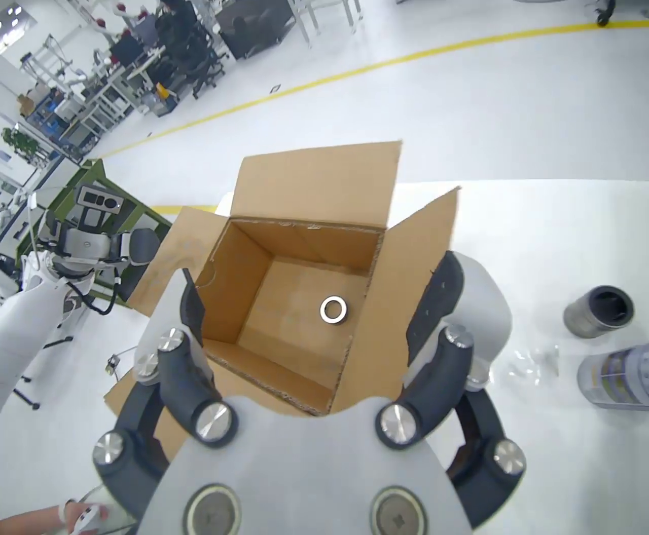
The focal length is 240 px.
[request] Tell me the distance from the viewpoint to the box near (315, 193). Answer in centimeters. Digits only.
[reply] 37.2
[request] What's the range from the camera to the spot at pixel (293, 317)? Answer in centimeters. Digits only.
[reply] 49.1
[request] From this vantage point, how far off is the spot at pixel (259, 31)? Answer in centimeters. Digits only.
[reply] 334.5
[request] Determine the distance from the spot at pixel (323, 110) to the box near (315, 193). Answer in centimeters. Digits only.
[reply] 212.0
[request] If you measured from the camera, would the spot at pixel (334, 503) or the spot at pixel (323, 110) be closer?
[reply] spot at pixel (334, 503)
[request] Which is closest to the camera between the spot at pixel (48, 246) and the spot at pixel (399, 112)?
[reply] spot at pixel (48, 246)
